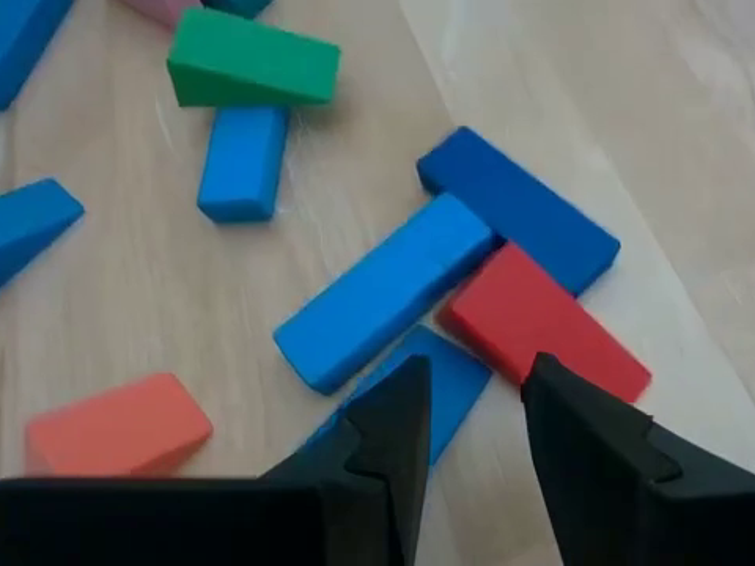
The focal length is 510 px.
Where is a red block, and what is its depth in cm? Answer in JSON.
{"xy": [511, 313], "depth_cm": 14.7}
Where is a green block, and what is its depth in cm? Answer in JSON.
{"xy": [241, 63], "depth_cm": 19.0}
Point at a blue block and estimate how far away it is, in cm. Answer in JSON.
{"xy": [466, 167], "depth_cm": 17.6}
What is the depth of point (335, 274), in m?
0.18
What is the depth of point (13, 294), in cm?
19.7
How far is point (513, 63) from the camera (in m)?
0.21
